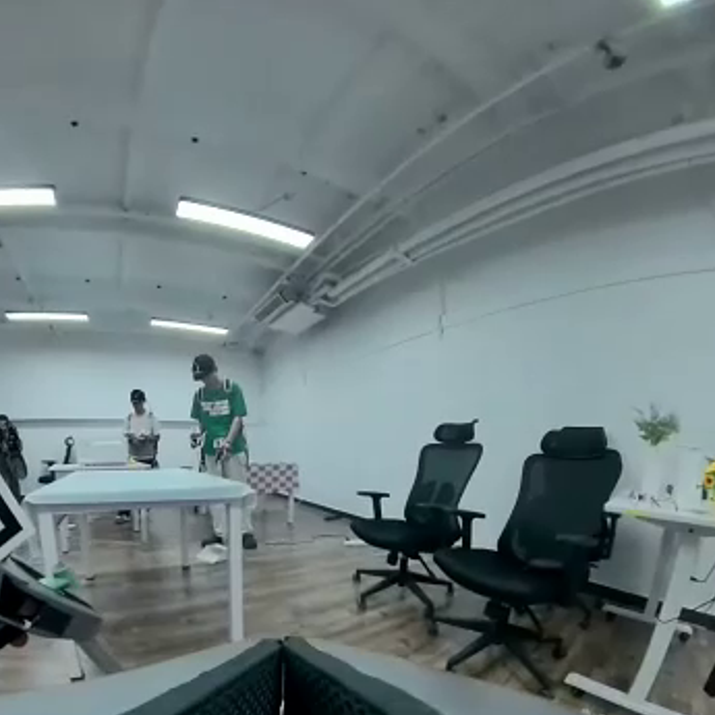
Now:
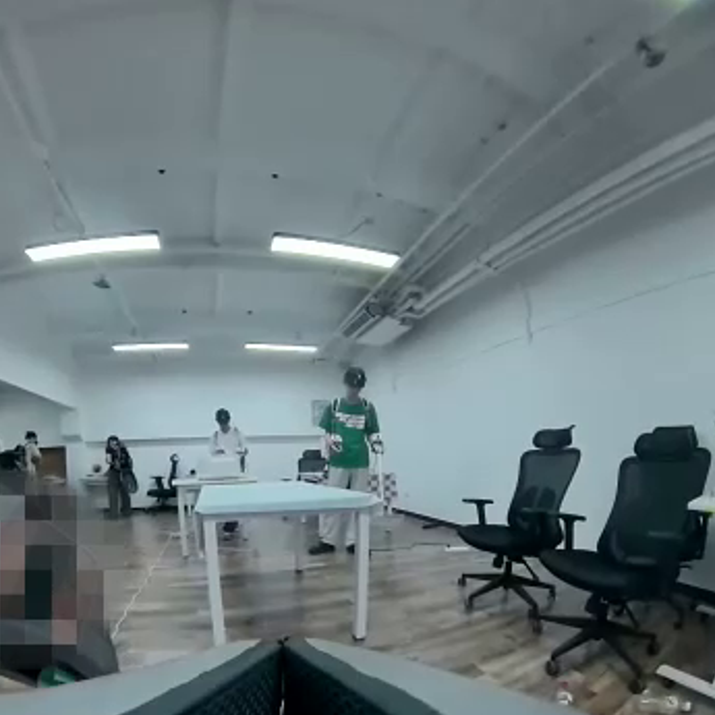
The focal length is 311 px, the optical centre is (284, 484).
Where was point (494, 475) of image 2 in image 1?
[392, 470]
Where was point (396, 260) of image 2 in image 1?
[312, 240]
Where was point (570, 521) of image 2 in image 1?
[469, 518]
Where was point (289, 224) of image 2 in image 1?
[202, 191]
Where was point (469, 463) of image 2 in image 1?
[370, 456]
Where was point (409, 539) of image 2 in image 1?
[311, 532]
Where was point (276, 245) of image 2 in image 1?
[184, 211]
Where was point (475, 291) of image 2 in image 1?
[391, 283]
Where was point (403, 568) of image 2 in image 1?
[295, 564]
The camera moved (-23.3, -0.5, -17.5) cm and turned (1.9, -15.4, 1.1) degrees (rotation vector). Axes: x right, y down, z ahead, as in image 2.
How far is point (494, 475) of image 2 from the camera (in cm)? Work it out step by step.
Same point in image 1: (392, 470)
Lens distortion: too large to triangulate
Depth: about 310.5 cm
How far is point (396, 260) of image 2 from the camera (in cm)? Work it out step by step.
Same point in image 1: (312, 240)
Lens distortion: too large to triangulate
Depth: about 249.9 cm
